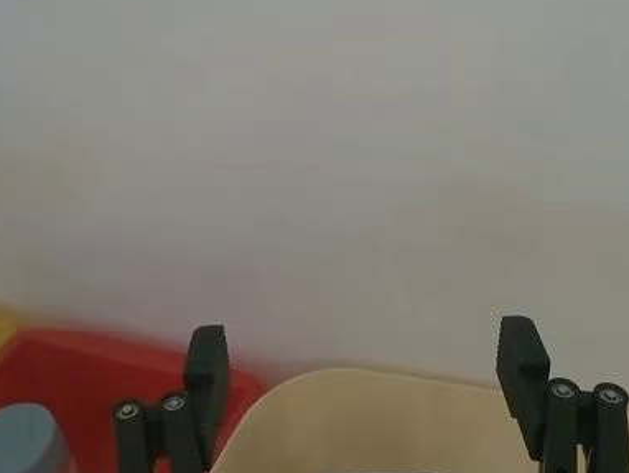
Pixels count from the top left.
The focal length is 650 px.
1. Tell which is farther away: the point at (226, 46) or the point at (2, 114).
The point at (2, 114)
2. Which of these is closer to the viewer: the point at (503, 460) or the point at (178, 0)?
The point at (178, 0)
3. Camera-to-point at (483, 183) range?
0.28 m
4. What distance separates the point at (542, 246) from the camera?
0.28 m
